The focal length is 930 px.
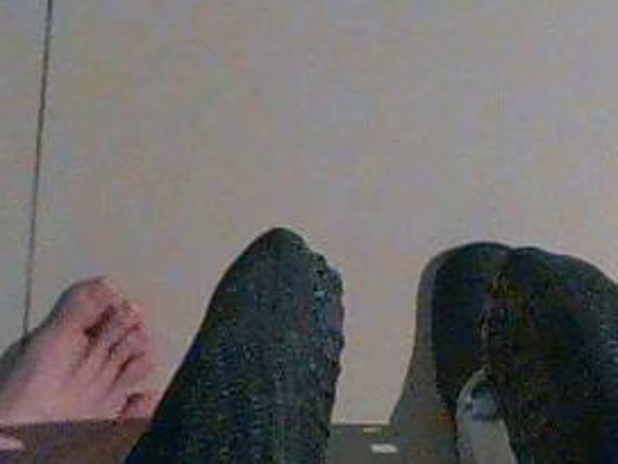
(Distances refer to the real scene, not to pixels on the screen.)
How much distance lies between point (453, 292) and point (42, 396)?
272mm

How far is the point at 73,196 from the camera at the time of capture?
0.62 metres

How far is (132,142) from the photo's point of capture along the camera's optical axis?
2.027ft

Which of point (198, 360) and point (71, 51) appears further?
point (71, 51)

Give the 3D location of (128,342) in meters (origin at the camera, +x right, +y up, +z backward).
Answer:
(-0.118, -0.072, -0.613)

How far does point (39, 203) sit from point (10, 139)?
0.153ft

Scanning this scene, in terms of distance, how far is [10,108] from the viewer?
61.8 centimetres

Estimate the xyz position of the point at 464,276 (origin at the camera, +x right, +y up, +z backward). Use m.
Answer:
(0.102, -0.029, -0.601)

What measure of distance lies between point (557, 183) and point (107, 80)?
12.03 inches

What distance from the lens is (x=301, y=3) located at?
0.61 metres

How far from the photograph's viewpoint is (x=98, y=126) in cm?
61.8

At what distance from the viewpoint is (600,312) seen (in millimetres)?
77

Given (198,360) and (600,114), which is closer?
(198,360)

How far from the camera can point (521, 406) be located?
0.256 feet

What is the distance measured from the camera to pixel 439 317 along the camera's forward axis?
60.7 cm

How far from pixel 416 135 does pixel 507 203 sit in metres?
0.07

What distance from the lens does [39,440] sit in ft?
1.91

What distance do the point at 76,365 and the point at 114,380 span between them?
27mm

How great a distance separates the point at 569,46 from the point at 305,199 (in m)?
0.20

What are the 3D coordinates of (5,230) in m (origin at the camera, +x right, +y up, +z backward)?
(-0.201, 0.001, -0.619)

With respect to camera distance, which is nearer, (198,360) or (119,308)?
(198,360)
